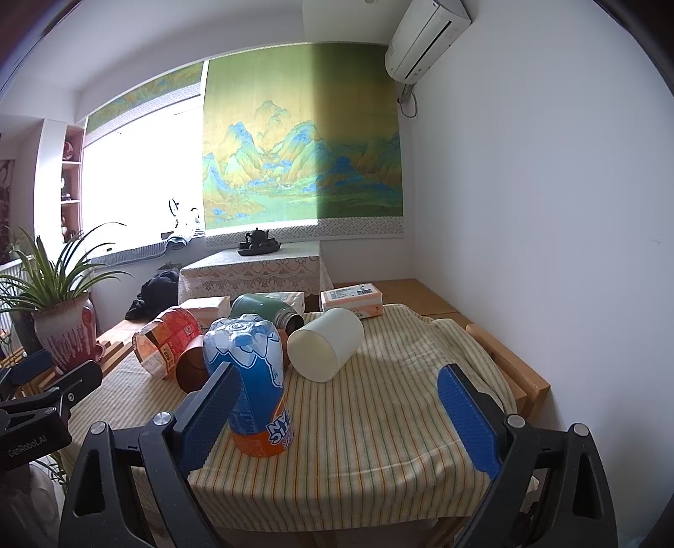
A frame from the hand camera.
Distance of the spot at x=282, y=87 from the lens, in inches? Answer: 54.2
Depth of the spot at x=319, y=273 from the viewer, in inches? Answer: 45.5
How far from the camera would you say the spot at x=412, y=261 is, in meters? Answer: 1.846
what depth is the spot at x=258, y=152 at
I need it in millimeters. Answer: 1525
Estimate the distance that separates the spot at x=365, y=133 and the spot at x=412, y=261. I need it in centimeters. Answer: 98.4
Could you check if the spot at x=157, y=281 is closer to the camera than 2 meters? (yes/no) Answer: Yes
